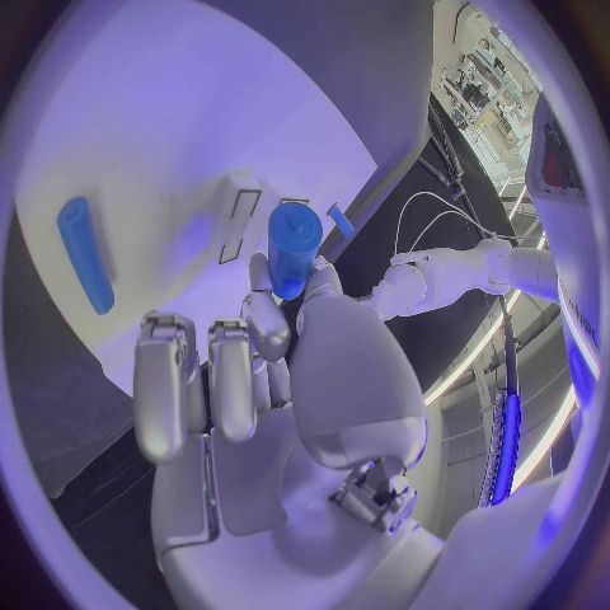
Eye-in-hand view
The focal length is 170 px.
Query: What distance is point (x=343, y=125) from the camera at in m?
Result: 0.114
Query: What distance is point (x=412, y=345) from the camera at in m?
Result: 0.907
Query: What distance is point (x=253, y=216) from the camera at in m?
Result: 0.125
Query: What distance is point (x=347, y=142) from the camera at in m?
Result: 0.138
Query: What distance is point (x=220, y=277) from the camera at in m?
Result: 0.158
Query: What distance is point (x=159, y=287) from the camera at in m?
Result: 0.101
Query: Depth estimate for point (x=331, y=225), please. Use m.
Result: 0.297
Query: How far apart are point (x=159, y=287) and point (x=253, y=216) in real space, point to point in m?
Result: 0.084
